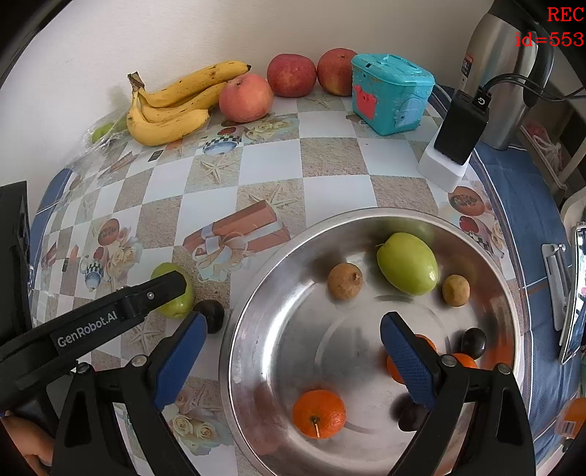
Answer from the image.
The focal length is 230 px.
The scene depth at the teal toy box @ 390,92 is 16.8 cm.
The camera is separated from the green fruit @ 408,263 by 13.6 cm.
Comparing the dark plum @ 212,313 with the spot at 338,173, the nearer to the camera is the dark plum @ 212,313.
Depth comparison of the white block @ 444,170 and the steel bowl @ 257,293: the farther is the white block.
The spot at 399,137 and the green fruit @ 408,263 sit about 17.7 cm from each other.
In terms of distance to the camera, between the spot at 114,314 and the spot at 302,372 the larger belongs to the spot at 302,372.
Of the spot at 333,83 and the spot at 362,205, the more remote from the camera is the spot at 333,83.
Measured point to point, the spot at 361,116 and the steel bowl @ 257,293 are 24.3 cm apart.
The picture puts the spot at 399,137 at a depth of 22.3 cm.
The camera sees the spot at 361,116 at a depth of 23.6 cm.
